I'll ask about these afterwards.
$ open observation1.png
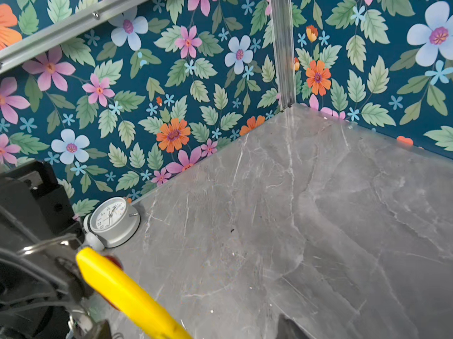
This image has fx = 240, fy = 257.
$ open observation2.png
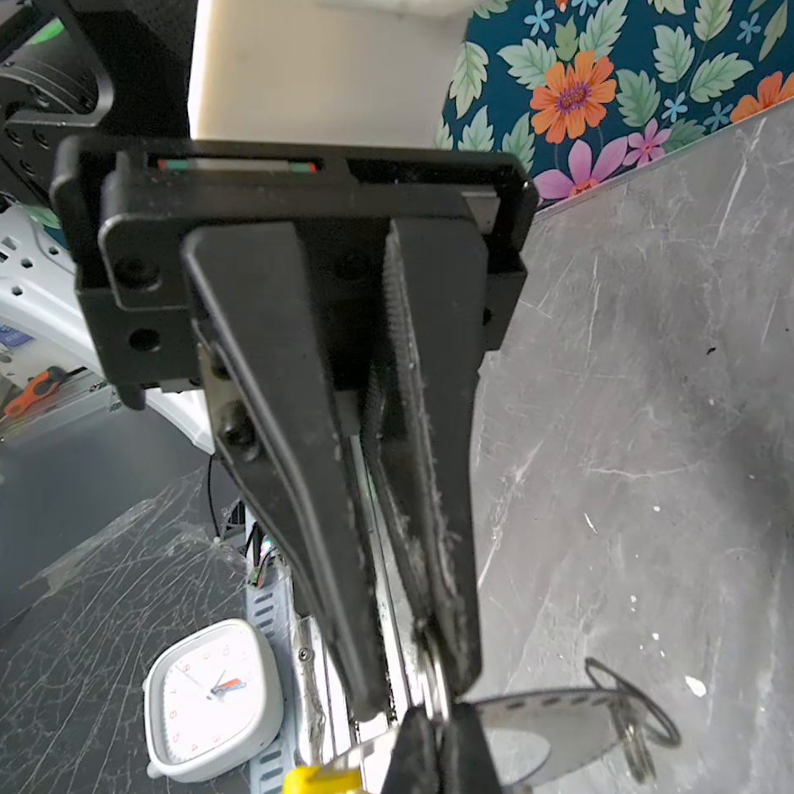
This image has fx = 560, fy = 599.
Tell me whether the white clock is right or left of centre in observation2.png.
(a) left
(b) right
(a)
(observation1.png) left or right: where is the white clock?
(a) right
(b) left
(b)
